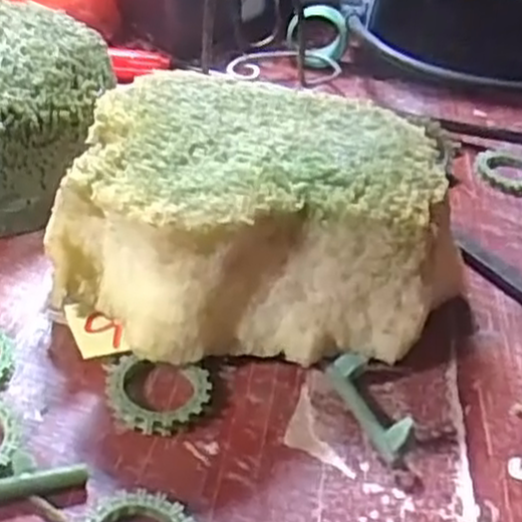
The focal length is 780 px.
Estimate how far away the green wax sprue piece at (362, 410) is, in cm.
19.7
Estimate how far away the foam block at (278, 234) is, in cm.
23.3
